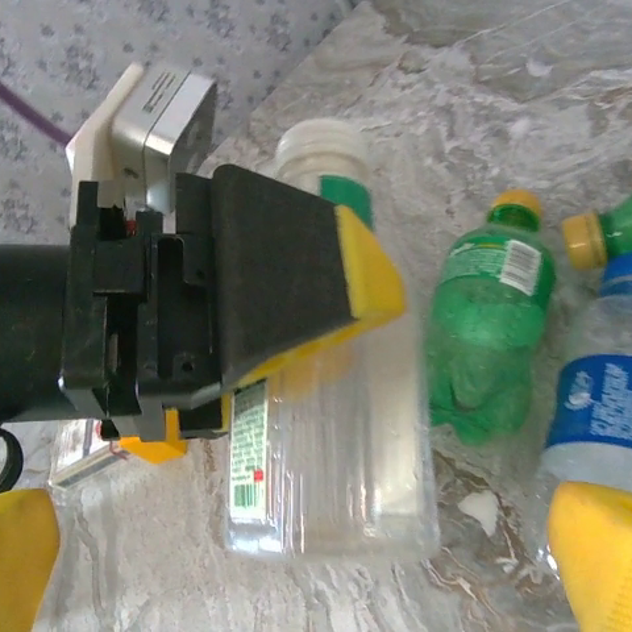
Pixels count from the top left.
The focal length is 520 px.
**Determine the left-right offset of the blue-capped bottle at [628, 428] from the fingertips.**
Right by 124 millimetres

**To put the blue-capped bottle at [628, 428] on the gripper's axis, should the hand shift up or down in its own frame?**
Down

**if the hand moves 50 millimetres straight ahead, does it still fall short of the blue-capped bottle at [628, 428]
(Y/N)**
Y

